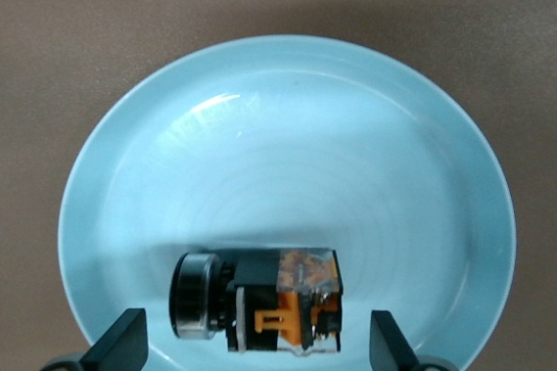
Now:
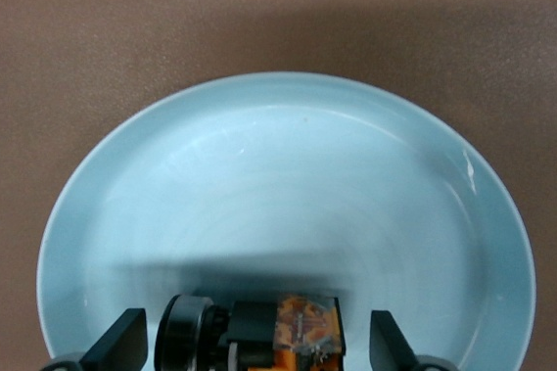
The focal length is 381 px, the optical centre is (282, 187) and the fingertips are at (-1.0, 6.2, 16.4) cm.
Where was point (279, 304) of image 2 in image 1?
[281, 257]
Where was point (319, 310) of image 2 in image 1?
[318, 261]
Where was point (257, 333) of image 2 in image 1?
[262, 277]
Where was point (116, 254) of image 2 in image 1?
[128, 223]
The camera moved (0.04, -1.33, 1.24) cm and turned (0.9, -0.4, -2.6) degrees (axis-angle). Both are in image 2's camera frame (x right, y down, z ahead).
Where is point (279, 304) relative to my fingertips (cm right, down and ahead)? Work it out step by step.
Same point in image 1: (281, 257)
Lens distortion: small
With the camera's turn undone = (281, 257) rotated by (-0.9, 0.4, 2.6) degrees = (280, 263)
Shift in y = 263 - 304 = -41 px
Pixels from centre = 263 - 187 = 76 px
Depth = (focal length * move down - pixels from centre * move ahead) / shift = (381 * (-1.33) - 76 * 1.24) / (-41) = (-506.73 - 94.24) / (-41) = -600.97 / (-41) = 14.7 cm
Right of the camera = (x - centre x) * depth / focal length = (279 - 282) * 14.7 / 381 = -0.1 cm
Down from the camera = (y - centre y) * depth / focal length = (304 - 187) * 14.7 / 381 = 4.5 cm
Offset = (right, down, depth) - fingertips = (-0.1, 4.5, 14.7) - (-1.0, 6.2, 16.4) = (0.9, -1.7, -1.7) cm
If I closed now, would that point be between the fingertips? maybe
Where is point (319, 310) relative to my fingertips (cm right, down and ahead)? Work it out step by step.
Same point in image 1: (318, 261)
Lens distortion: small
With the camera's turn undone = (318, 261) rotated by (-0.9, 0.4, 2.6) degrees = (317, 269)
Shift in y = 269 - 310 = -41 px
Pixels from centre = 269 - 187 = 82 px
Depth = (focal length * move down - pixels from centre * move ahead) / shift = (381 * (-1.33) - 82 * 1.24) / (-41) = (-506.73 - 101.68) / (-41) = -608.41 / (-41) = 14.8 cm
Right of the camera = (x - centre x) * depth / focal length = (319 - 282) * 14.8 / 381 = 1.4 cm
Down from the camera = (y - centre y) * depth / focal length = (310 - 187) * 14.8 / 381 = 4.8 cm
Offset = (right, down, depth) - fingertips = (1.4, 4.8, 14.8) - (-1.0, 6.2, 16.4) = (2.4, -1.4, -1.6) cm
If I closed now, would that point be between the fingertips? maybe
